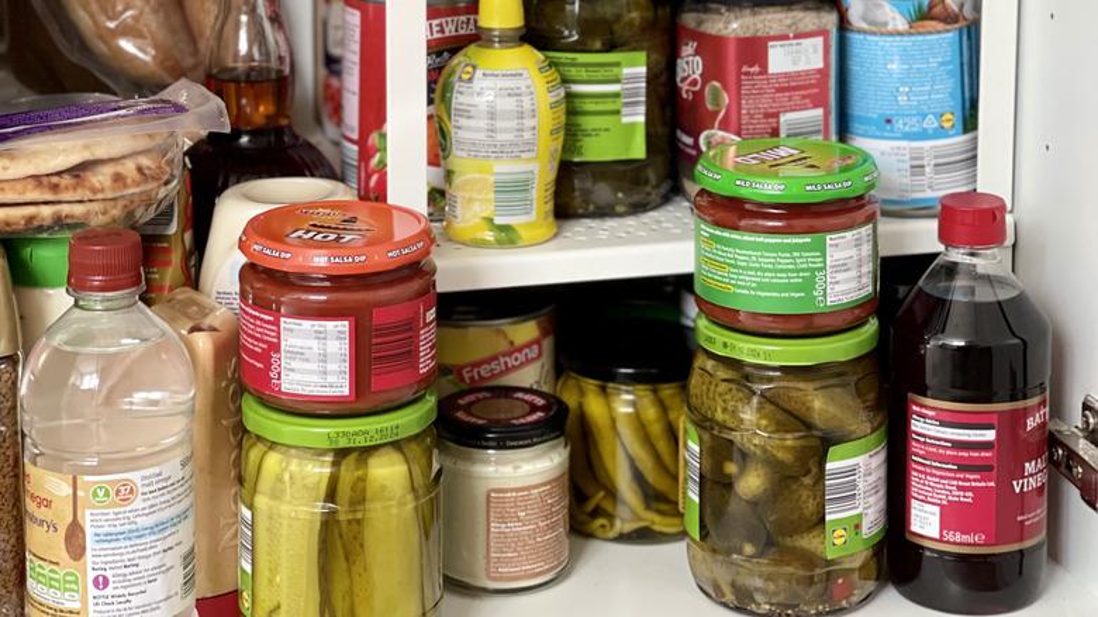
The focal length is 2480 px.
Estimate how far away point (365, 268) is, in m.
1.10
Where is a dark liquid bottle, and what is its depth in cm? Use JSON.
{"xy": [969, 424], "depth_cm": 119.2}
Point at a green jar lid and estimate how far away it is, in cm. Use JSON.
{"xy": [338, 426], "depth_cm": 112.2}
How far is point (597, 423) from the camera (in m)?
1.29
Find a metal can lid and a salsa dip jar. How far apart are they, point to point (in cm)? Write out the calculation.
Metal can lid: pixel (337, 237), depth: about 112.2 cm
Salsa dip jar: pixel (338, 306), depth: about 110.4 cm
Offset across the image: about 3.1 cm
Depth offset = 112.2 - 110.4 = 1.8 cm
Straight-line distance = sqrt(offset across the image^2 + depth offset^2) = sqrt(3.1^2 + 1.8^2) = 3.6 cm
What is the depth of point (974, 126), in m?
1.28
